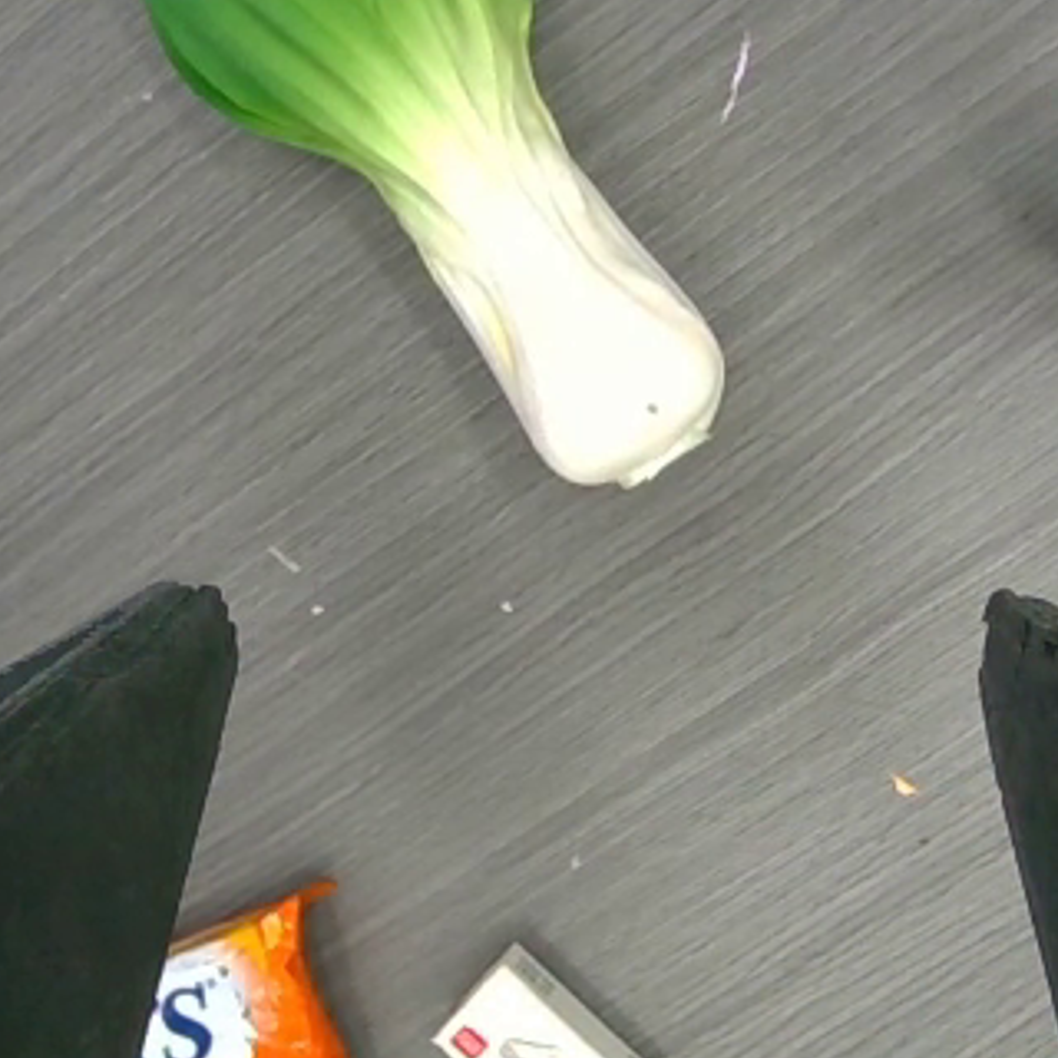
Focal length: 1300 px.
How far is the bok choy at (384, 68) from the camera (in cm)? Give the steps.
Physical span ≈ 7.8 cm
Edges: (254, 128), (531, 2)
Apparent span = √((531 − 254)² + (128 − 2)²) = 304 px
Distance = focal length × physical span / apparent span = 1300 × 7.8 / 304 = 33.4 cm
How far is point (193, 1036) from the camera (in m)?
0.34
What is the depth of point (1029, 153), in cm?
34.4
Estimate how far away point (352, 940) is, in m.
0.37
